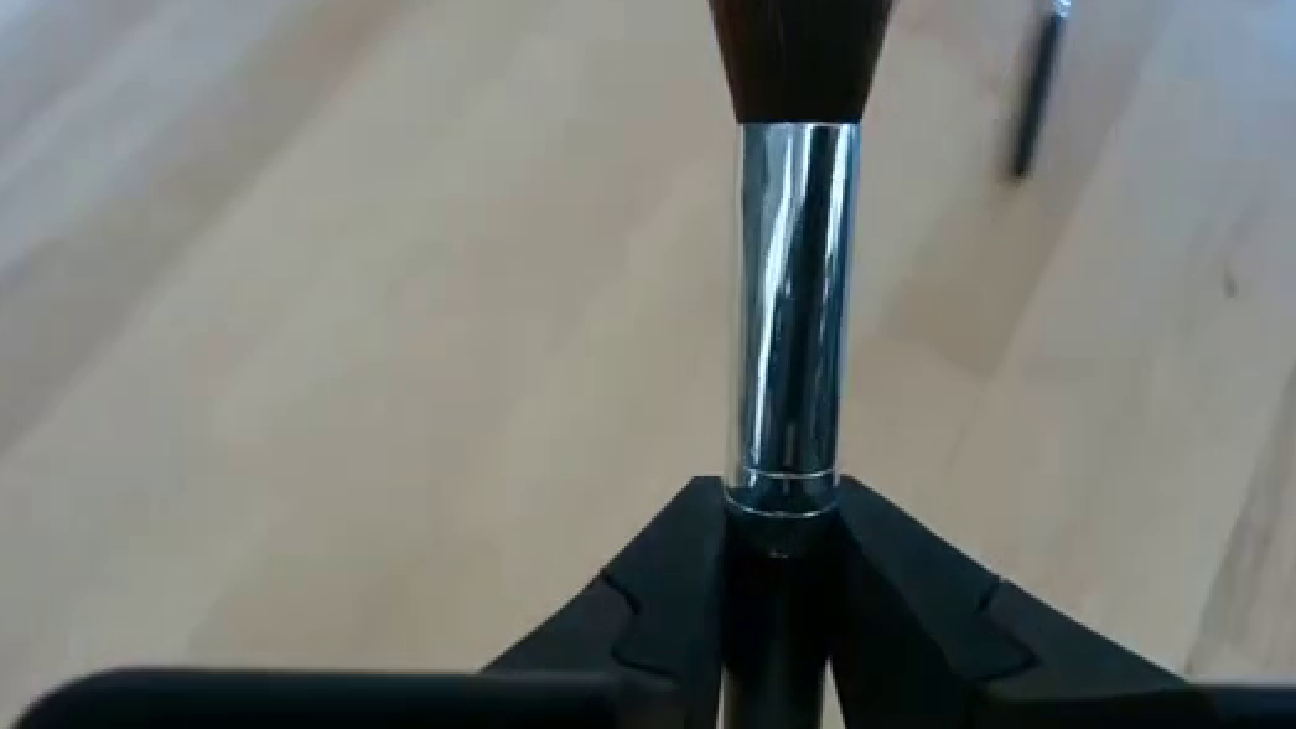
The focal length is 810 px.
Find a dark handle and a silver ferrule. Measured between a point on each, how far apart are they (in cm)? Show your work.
Dark handle: pixel (1042, 73), depth ≈ 34.0 cm
Silver ferrule: pixel (799, 154), depth ≈ 7.8 cm
Gap in the image plane ≈ 18.1 cm
Depth gap = 34.0 - 7.8 = 26.2 cm
Total distance = √(gap in the image plane² + depth gap²) = √(18.1² + 26.2²) = 31.8 cm
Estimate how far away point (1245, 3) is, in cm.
36.1
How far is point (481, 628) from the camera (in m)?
0.256
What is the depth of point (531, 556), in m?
0.264
